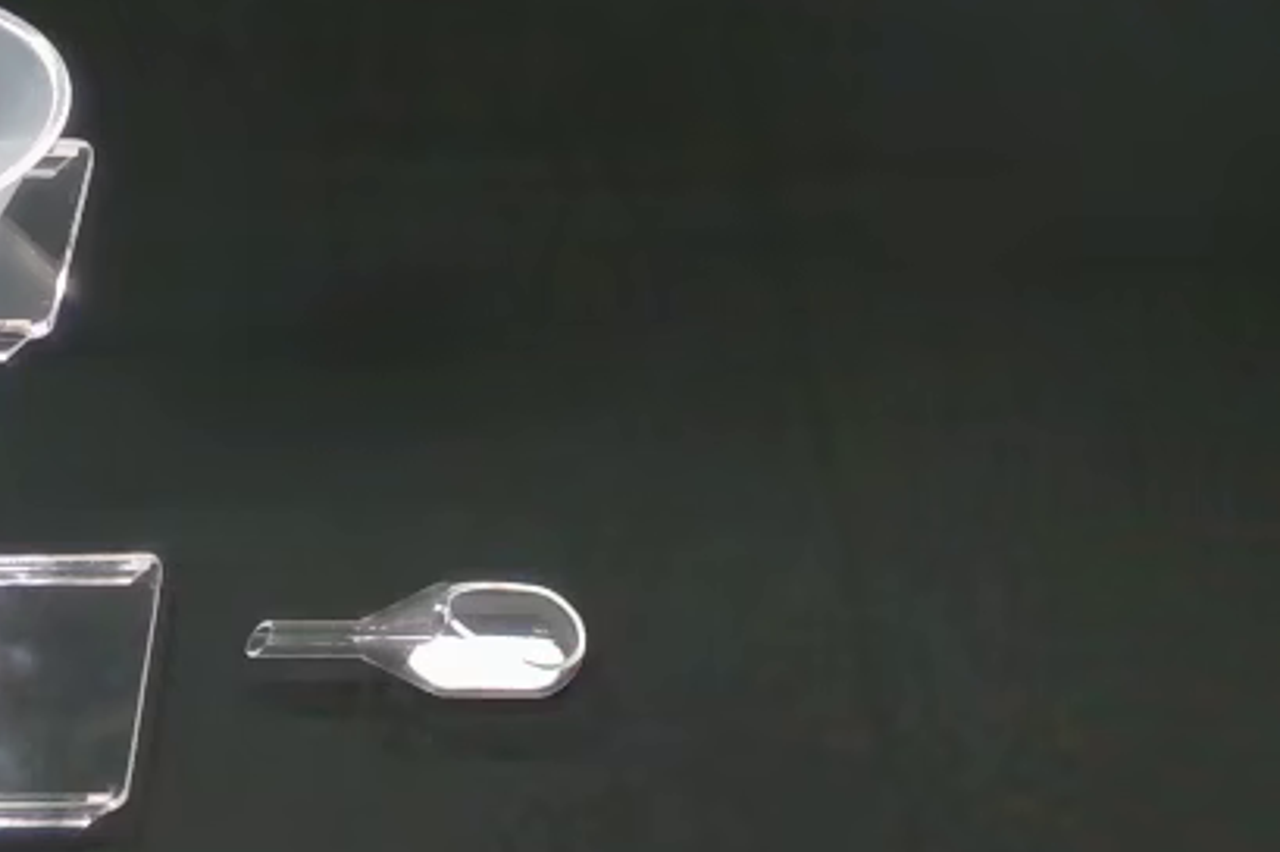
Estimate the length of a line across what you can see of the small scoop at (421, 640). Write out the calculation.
Actual span ≈ 10.6 cm
Edges: (248, 640), (583, 640)
Apparent span = 583 - 248 = 335 px
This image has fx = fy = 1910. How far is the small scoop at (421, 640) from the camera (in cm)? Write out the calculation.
Depth = focal length × actual span / apparent span = 1910 × 10.6 / 335 = 60.4 cm
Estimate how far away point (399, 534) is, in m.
0.648
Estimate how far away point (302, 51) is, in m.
0.867
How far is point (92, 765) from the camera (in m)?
0.575
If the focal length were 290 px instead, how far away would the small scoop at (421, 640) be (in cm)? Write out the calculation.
Depth = focal length × actual span / apparent span = 290 × 10.6 / 335 = 9.2 cm
